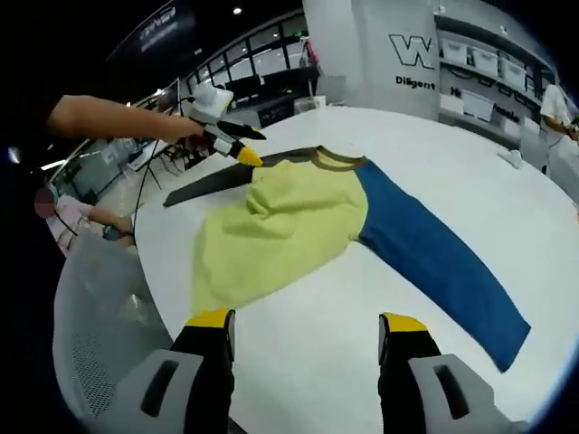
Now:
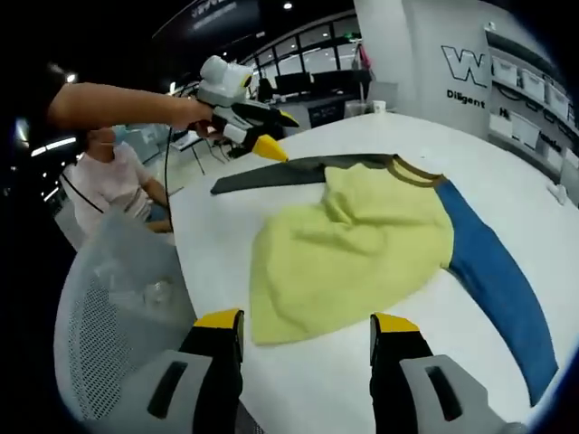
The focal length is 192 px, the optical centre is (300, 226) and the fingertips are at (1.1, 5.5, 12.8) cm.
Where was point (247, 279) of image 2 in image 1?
[190, 272]
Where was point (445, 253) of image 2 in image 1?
[355, 226]
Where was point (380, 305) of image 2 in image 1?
[291, 277]
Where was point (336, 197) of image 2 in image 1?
[253, 193]
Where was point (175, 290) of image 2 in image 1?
[141, 292]
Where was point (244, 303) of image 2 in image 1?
[188, 291]
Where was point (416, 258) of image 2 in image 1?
[325, 234]
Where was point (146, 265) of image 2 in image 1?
[117, 275]
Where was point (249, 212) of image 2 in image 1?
[193, 217]
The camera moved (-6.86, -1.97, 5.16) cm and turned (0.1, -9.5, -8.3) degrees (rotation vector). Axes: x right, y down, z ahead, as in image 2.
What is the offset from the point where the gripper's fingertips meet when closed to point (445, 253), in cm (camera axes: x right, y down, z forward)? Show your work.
In image 1: (355, 226)
Lens distortion: too large to triangulate
Depth by eye ≈ 19.6 cm
Right of the camera ≈ 18.9 cm
Down from the camera ≈ 3.5 cm
From the fingertips = (right, down, depth) - fingertips = (18.9, 3.5, 19.6) - (1.1, 5.5, 12.8) = (17.8, -2.0, 6.8) cm
Between the fingers? no
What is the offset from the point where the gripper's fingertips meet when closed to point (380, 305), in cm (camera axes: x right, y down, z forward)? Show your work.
In image 1: (291, 277)
Lens distortion: too large to triangulate
Depth by eye ≈ 17.8 cm
Right of the camera ≈ 8.4 cm
Down from the camera ≈ 8.3 cm
From the fingertips = (right, down, depth) - fingertips = (8.4, 8.3, 17.8) - (1.1, 5.5, 12.8) = (7.3, 2.8, 5.0) cm
Between the fingers? no
